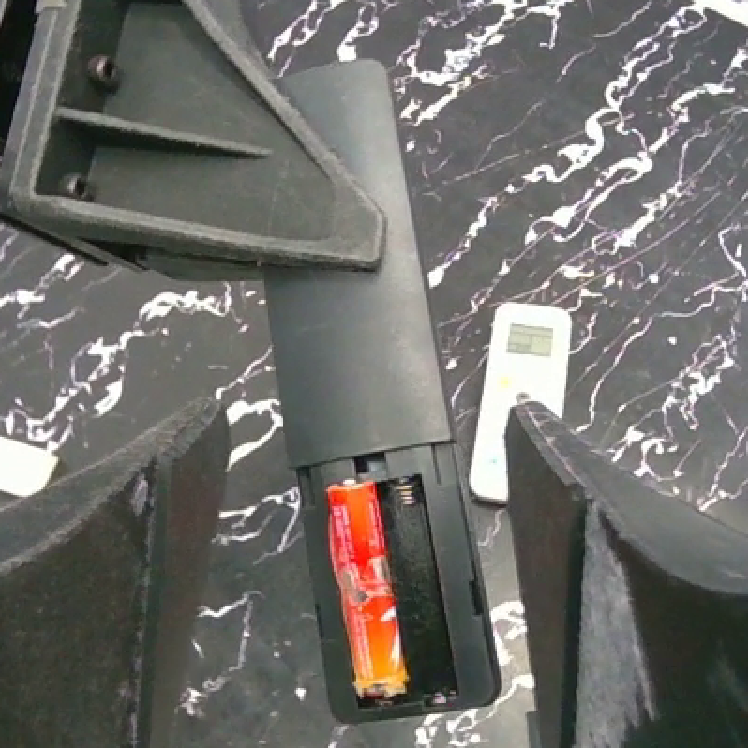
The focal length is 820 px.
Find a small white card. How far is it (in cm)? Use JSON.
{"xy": [8, 463], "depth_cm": 51.7}
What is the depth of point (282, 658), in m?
0.458
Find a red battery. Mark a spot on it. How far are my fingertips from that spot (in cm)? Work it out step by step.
Where the fingertips would meet: at (361, 418), depth ≈ 14.9 cm
Red battery: at (360, 567), depth ≈ 16.7 cm
Forward = object depth - fingertip depth = 16.7 - 14.9 = 1.8 cm
Right of the fingertips ≈ -0.1 cm
Down from the fingertips ≈ 3.3 cm
Straight-line distance = √(forward² + right² + down²) = √(1.8² + (-0.1)² + 3.3²) = 3.8 cm
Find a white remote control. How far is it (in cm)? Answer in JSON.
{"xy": [527, 364], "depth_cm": 51.1}
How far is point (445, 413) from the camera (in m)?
0.177
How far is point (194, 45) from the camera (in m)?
0.192
